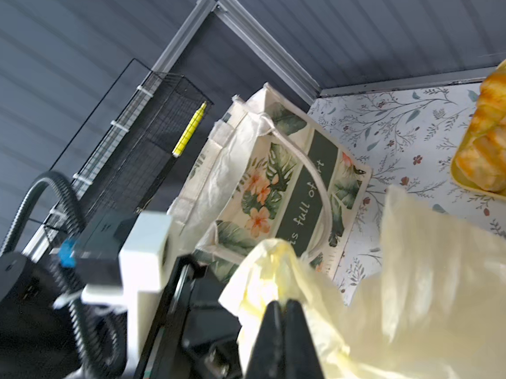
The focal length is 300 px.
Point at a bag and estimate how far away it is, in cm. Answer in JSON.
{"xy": [276, 181], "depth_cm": 45.1}
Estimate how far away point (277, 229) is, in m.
0.437
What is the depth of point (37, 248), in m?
0.588
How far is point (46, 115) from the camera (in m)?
0.592
